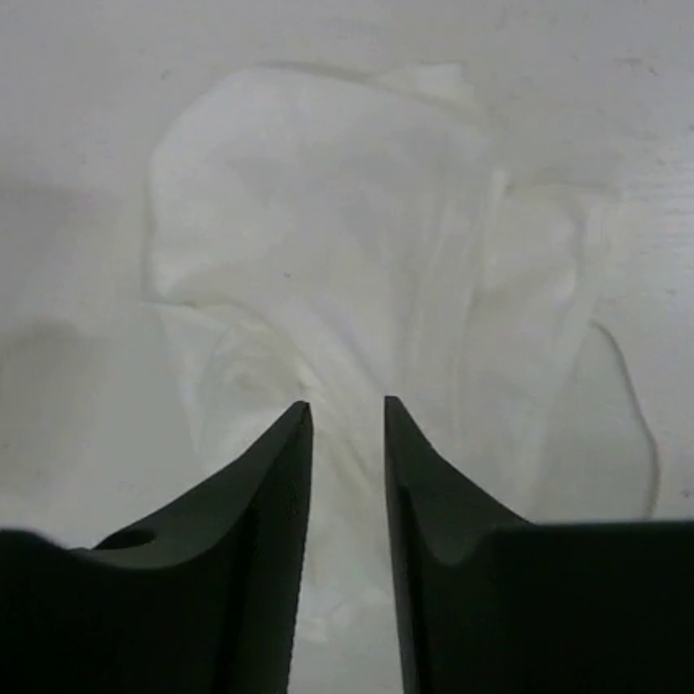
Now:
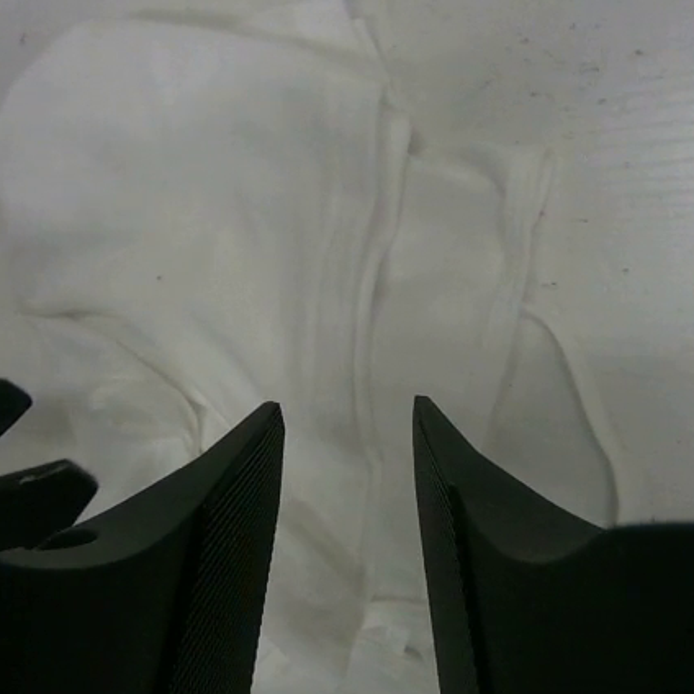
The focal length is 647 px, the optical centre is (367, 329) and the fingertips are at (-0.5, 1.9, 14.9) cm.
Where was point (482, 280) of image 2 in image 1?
[559, 295]
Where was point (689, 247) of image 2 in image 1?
out of view
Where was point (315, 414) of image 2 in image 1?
[417, 394]
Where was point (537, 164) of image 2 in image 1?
[607, 207]
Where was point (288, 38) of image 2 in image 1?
[412, 94]
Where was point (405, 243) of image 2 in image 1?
[497, 262]
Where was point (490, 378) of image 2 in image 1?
[559, 372]
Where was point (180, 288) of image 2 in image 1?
[305, 285]
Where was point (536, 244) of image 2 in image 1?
[604, 269]
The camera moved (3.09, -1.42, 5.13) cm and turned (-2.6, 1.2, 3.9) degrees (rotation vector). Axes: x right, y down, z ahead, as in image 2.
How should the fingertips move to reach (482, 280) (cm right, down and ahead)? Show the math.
Same point in image 1: (559, 295)
Lens distortion: small
With the camera's turn undone = (559, 295) rotated by (2.6, -1.2, -3.9) degrees = (541, 253)
Disparity in x = 541 − 482 = 59 px
Pixels from centre = 541 − 367 = 174 px
Depth = (focal length × move right − pixels from centre × move ahead) / disparity = (647 × 3.09 − 174 × 5.13) / 59 = (1999.23 − 892.62) / 59 = 1106.61 / 59 = 18.8 cm
Right of the camera = (x − centre x) × depth / focal length = (482 − 367) × 18.8 / 647 = 3.3 cm
Down from the camera = (y − centre y) × depth / focal length = (280 − 329) × 18.8 / 647 = -1.4 cm
From the fingertips = (right, down, depth) − fingertips = (3.3, -1.4, 18.8) − (-0.5, 1.9, 14.9) = (3.8, -3.3, 3.9) cm
Would the fingertips close on that exact spot? no
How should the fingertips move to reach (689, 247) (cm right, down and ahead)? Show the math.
Same point in image 1: out of view, so can't triangulate
Depth ≈ 16.5 cm
Right of the camera = (x − centre x) × depth / focal length = (689 − 367) × 16.5 / 647 = 8.2 cm
Down from the camera = (y − centre y) × depth / focal length = (247 − 329) × 16.5 / 647 = -2.1 cm
From the fingertips = (right, down, depth) − fingertips = (8.2, -2.1, 16.5) − (-0.5, 1.9, 14.9) = (8.7, -4.0, 1.6) cm
Would the fingertips close on that exact spot? no
